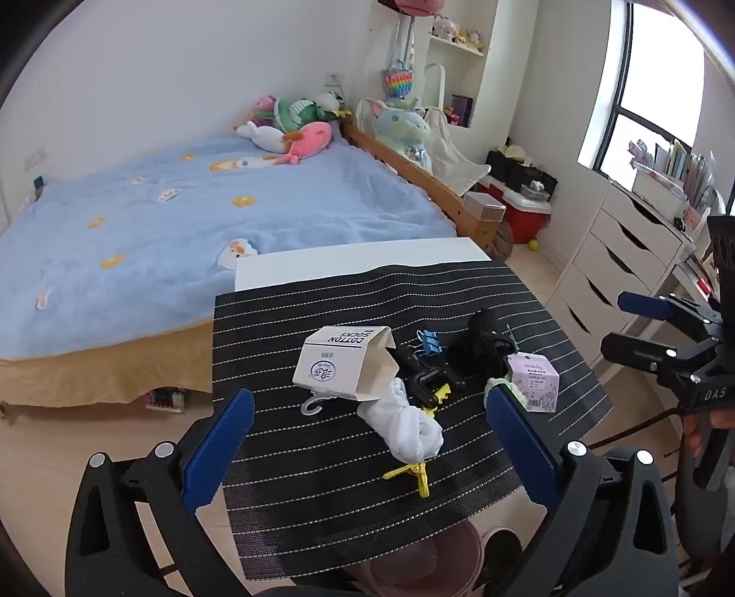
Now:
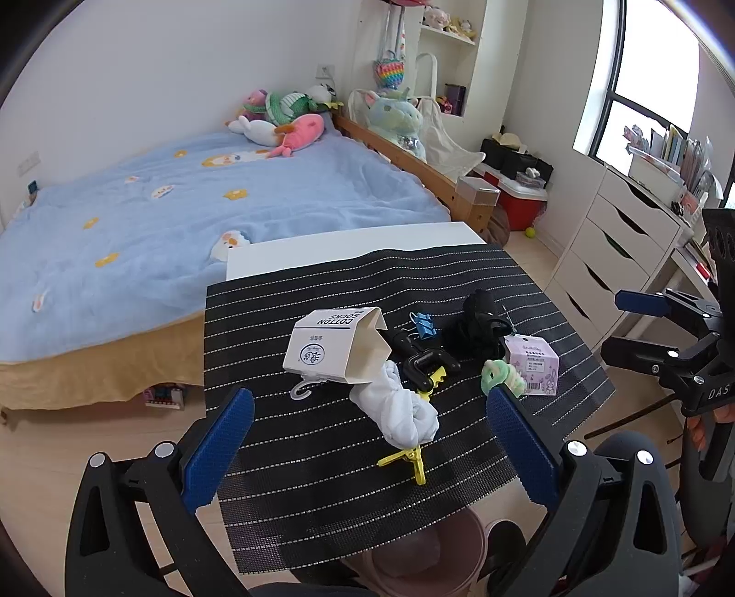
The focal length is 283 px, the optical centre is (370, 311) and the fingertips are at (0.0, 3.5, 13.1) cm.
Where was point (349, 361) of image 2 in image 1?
[360, 380]
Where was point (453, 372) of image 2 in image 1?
[457, 389]
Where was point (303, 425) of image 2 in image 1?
[311, 437]
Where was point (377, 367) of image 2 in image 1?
[385, 384]
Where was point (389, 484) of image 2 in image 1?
[394, 496]
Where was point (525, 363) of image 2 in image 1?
[526, 381]
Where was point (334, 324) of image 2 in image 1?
[345, 343]
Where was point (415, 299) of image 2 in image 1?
[421, 316]
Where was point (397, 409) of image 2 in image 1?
[404, 425]
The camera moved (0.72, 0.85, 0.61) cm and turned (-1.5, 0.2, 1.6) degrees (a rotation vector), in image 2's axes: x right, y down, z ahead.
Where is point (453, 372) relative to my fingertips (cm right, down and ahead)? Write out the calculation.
Match in image 1: (457, 389)
Lens distortion: small
Without the rotation = (457, 389) rotated by (1.5, -0.2, -1.6) degrees = (457, 379)
Disparity in y = 379 - 372 = 7 px, too small to triangulate
Depth ≈ 24.4 cm
Right of the camera ≈ 7.4 cm
Down from the camera ≈ 5.5 cm
From the fingertips = (right, down, depth) - fingertips = (7.4, 5.5, 24.4) - (0.0, 3.5, 13.1) = (7.4, 2.0, 11.3) cm
Would the fingertips close on that exact spot? no
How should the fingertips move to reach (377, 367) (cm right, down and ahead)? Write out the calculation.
Match in image 1: (385, 384)
Lens distortion: small
Without the rotation = (385, 384) rotated by (1.5, -0.2, -1.6) degrees = (386, 376)
Disparity in x = 386 - 377 = 9 px, too small to triangulate
Depth ≈ 21.1 cm
Right of the camera = (x - centre x) · depth / focal length = (377 - 370) · 21.1 / 283 = 0.5 cm
Down from the camera = (y - centre y) · depth / focal length = (367 - 311) · 21.1 / 283 = 4.2 cm
From the fingertips = (right, down, depth) - fingertips = (0.5, 4.2, 21.1) - (0.0, 3.5, 13.1) = (0.5, 0.7, 8.0) cm
Would the fingertips close on that exact spot? no
